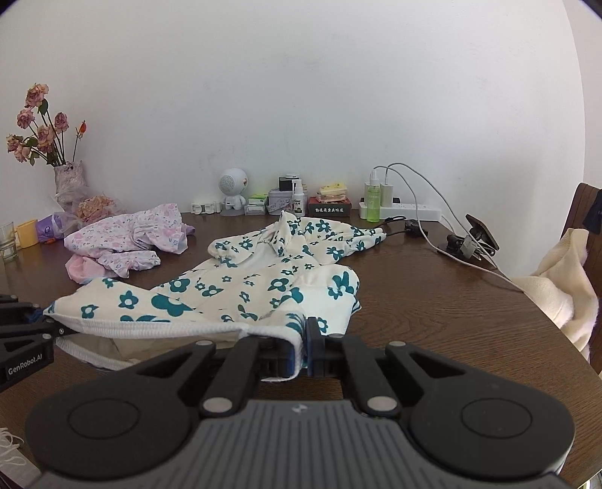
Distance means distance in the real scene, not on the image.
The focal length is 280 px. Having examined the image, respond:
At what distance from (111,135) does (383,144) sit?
904mm

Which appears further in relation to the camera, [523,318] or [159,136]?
[159,136]

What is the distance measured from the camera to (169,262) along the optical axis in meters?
0.46

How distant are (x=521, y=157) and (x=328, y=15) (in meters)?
0.74

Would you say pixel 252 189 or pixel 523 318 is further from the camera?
pixel 252 189

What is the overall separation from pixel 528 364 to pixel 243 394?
0.949ft

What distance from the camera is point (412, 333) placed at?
0.27m

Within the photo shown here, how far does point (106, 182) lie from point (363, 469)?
1109mm

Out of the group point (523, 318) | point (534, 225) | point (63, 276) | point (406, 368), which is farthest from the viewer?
point (534, 225)

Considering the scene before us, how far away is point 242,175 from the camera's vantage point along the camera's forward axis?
0.74 metres

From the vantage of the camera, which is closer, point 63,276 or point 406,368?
point 406,368

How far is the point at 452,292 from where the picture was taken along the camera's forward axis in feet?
1.12

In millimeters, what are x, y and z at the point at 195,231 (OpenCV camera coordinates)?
(-242, -55, 604)

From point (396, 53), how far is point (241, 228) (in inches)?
25.59

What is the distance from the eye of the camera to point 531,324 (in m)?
0.25

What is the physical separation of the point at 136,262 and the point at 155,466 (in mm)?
463

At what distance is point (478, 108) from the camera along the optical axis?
0.64 m

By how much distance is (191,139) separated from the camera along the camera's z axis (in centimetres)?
75.5

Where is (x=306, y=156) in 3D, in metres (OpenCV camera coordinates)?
(0.013, -0.277, 0.753)

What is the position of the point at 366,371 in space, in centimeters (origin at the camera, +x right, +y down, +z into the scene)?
(1.8, 3.2, 7.2)

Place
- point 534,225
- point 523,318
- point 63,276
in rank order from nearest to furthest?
1. point 523,318
2. point 63,276
3. point 534,225

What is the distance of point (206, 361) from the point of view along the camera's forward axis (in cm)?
7.8

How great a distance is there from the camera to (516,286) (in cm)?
34.0
